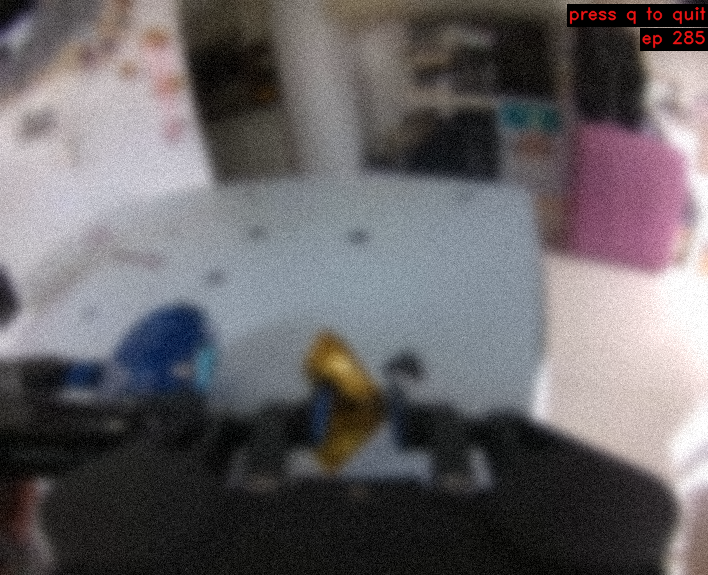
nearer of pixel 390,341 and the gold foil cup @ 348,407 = The gold foil cup @ 348,407
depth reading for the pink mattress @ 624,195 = 1.25 m
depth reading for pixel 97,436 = 0.08 m
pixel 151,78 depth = 0.81 m
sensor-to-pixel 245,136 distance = 2.29 m
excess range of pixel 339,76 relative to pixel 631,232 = 0.46 m
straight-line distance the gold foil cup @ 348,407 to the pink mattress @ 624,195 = 1.89 m
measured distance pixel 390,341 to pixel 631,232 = 1.89 m
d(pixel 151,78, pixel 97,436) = 1.35 m
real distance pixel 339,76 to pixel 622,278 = 2.14 m
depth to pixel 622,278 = 1.39 m
